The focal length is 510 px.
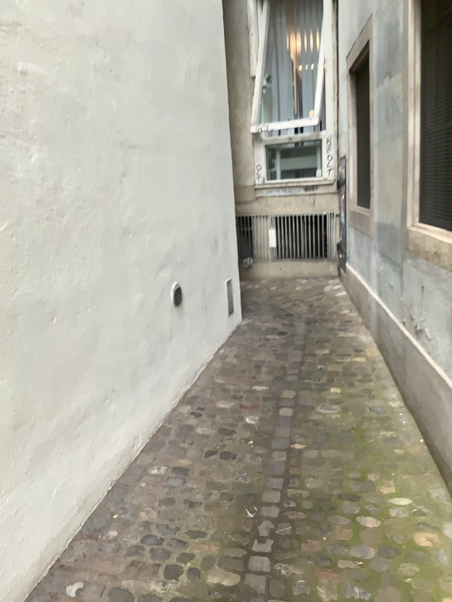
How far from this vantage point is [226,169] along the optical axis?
14.4 ft

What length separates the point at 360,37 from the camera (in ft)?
13.5

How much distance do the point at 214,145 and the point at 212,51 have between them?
739 millimetres

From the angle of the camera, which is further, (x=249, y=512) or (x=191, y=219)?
(x=191, y=219)

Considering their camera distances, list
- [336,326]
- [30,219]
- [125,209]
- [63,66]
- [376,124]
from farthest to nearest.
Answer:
[336,326]
[376,124]
[125,209]
[63,66]
[30,219]

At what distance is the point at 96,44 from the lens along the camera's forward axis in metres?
2.36

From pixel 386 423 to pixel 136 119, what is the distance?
217 centimetres

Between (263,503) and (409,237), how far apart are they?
156cm

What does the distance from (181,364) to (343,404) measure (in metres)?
1.07

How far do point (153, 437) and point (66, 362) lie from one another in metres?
0.94

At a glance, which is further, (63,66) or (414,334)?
(414,334)

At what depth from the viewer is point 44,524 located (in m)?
2.00

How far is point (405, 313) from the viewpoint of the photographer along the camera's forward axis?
2969mm

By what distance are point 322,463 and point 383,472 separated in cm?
30

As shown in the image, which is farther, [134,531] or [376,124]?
[376,124]

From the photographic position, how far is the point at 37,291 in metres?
1.97

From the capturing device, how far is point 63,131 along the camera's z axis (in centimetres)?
213

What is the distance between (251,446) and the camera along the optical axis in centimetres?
273

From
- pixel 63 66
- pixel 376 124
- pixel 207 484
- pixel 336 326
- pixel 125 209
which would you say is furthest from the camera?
pixel 336 326

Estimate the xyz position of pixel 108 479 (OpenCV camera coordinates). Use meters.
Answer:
(-0.57, 0.91, 2.47)

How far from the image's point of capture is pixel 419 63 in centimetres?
259

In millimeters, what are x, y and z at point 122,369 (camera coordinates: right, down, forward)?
(-530, 387, 2613)

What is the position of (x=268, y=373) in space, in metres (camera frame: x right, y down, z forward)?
(0.31, 0.56, 3.57)
